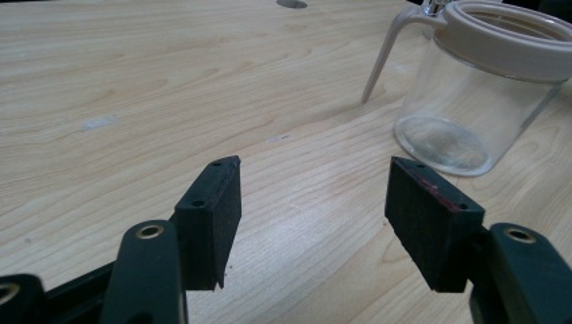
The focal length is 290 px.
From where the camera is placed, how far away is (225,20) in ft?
1.224

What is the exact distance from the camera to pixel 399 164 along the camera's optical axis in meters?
0.095

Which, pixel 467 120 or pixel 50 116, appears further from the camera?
pixel 50 116

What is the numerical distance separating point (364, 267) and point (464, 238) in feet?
0.280

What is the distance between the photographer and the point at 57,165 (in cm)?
17.3

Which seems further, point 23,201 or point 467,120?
point 467,120

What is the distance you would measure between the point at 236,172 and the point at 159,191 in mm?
96

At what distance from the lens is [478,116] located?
176 millimetres

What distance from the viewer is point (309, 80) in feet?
0.929

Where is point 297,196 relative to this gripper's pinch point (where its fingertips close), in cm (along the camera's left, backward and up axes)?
(0.3, -6.3, -1.3)

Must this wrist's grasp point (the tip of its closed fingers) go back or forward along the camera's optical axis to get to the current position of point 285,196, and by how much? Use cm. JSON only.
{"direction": "forward", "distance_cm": 6.1}

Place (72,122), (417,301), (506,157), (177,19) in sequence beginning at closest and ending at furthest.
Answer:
(417,301) < (72,122) < (506,157) < (177,19)

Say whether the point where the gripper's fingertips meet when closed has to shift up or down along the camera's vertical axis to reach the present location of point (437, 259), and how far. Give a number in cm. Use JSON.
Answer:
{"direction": "down", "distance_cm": 1.7}

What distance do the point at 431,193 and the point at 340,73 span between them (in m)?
0.247

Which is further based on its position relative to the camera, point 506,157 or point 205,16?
point 205,16

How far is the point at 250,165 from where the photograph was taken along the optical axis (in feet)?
0.627

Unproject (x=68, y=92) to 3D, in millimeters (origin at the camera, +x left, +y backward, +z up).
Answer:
(169, -225, 54)

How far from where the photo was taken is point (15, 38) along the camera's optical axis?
276 millimetres

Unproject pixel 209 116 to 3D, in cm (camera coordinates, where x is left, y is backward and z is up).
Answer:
(5.8, -22.4, 3.5)

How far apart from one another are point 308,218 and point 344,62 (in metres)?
0.218

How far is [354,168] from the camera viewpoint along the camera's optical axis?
20.0cm

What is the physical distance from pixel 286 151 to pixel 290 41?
0.656 ft

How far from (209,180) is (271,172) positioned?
0.353 ft

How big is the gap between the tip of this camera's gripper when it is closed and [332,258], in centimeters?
5.6

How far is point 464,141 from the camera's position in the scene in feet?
0.616

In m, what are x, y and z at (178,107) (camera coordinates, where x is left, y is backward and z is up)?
(0.084, -0.227, 0.043)

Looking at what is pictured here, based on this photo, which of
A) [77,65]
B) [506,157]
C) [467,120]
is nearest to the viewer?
[467,120]
